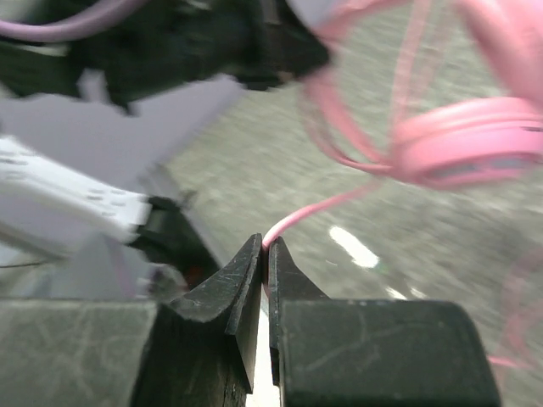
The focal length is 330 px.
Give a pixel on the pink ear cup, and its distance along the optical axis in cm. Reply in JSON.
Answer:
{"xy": [471, 140], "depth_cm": 21.1}

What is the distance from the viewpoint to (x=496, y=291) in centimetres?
39.1

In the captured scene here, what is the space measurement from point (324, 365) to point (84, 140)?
0.763 m

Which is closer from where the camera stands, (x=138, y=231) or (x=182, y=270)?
(x=138, y=231)

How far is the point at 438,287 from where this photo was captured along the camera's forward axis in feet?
1.376

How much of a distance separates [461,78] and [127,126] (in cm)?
65.4

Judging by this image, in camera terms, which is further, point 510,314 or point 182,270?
point 182,270

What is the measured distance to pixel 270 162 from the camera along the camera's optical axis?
0.654 meters

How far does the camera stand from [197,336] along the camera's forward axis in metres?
0.046

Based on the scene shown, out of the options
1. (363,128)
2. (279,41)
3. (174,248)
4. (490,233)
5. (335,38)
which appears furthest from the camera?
(363,128)

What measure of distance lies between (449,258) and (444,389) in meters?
0.458

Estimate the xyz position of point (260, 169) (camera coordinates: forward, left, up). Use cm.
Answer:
(65.5, 3.3, 6.4)

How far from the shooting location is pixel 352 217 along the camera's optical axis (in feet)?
1.705

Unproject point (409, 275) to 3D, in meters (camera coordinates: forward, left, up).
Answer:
(0.440, -0.174, -0.099)

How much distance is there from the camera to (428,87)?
0.595m

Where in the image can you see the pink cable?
[327, 206]

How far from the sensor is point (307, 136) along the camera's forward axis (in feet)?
2.136

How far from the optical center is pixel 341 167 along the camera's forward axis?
1.897 feet

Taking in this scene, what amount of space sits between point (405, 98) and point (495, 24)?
0.406m
